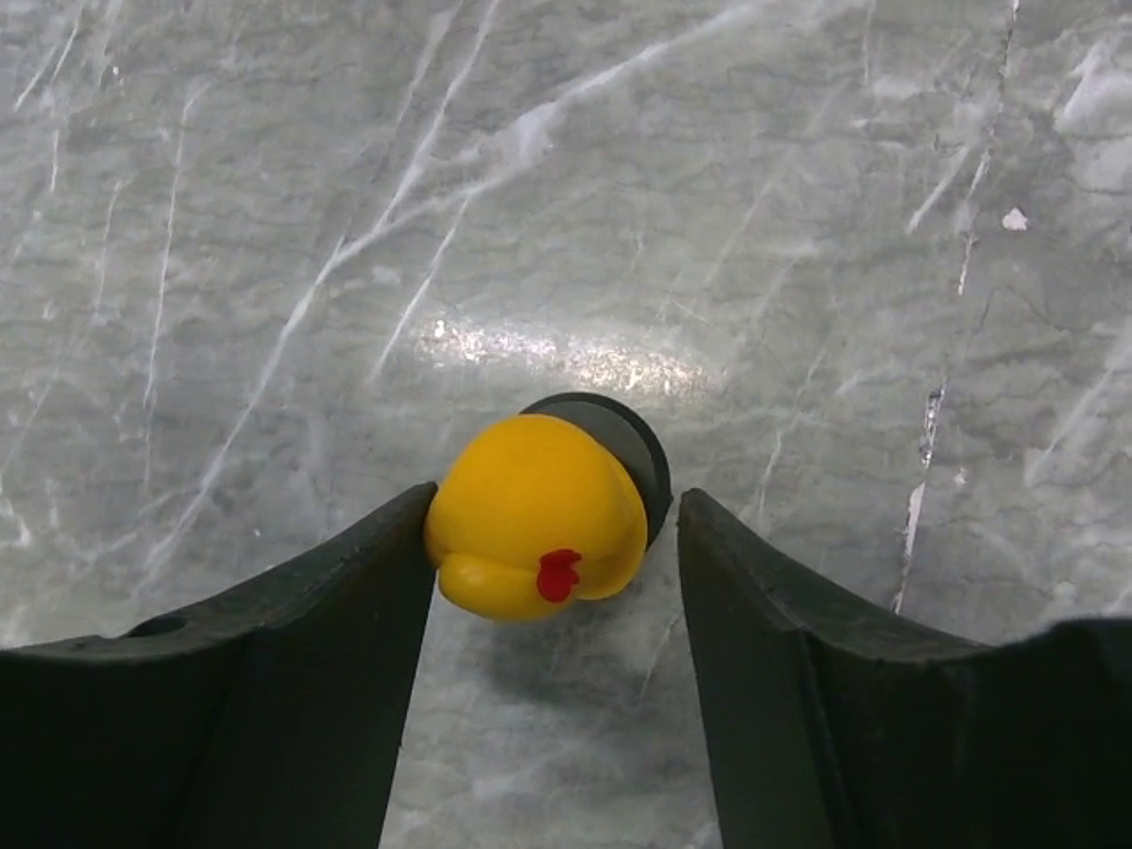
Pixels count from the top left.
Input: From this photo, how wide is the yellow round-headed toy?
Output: 3.6 cm
